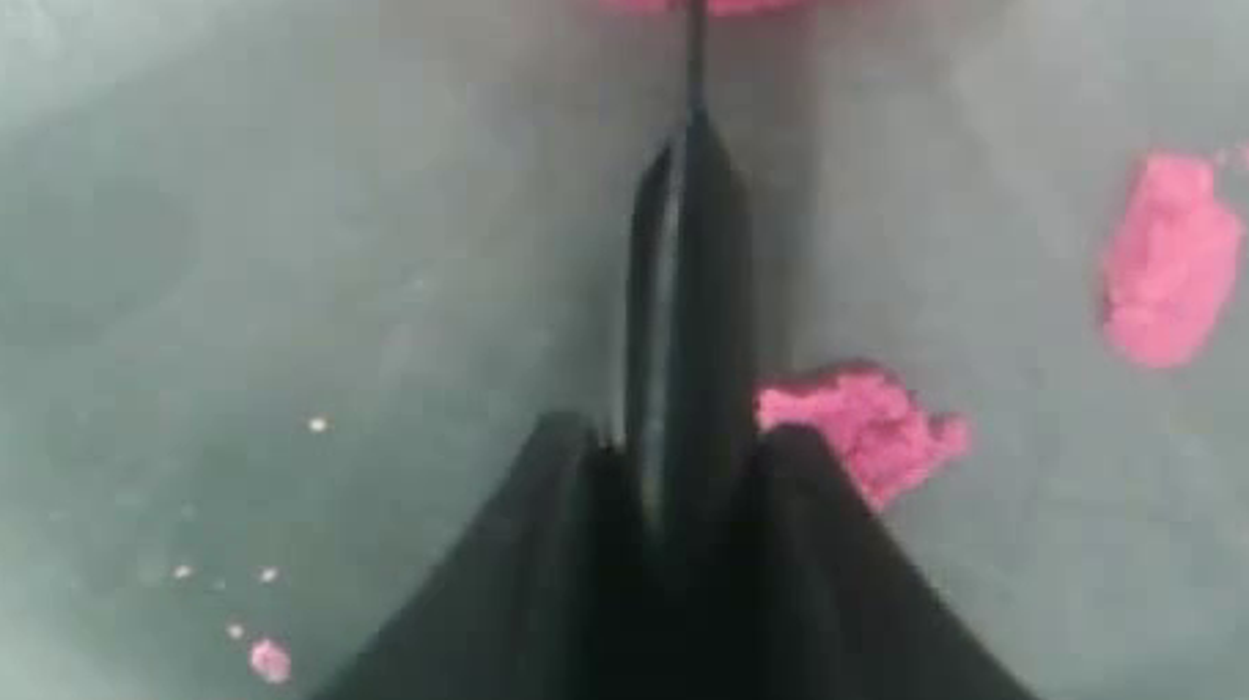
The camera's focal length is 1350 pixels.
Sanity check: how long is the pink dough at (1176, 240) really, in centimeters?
2.1
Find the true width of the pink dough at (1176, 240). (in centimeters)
1.3
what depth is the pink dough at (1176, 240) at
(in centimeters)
13.5
